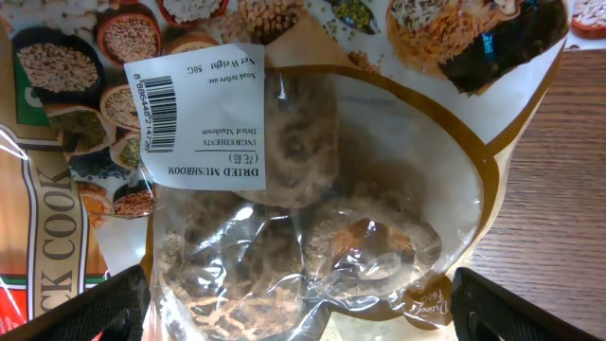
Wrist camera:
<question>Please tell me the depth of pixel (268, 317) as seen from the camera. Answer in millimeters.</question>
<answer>101 millimeters</answer>
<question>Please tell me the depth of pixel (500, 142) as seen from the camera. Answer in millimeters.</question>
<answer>89 millimeters</answer>
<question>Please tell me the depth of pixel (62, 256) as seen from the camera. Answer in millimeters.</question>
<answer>107 millimeters</answer>
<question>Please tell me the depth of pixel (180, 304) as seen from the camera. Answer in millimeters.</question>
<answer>100 millimeters</answer>
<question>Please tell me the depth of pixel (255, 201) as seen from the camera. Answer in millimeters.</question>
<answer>94 millimeters</answer>
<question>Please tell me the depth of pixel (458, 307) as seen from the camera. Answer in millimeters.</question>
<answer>90 millimeters</answer>
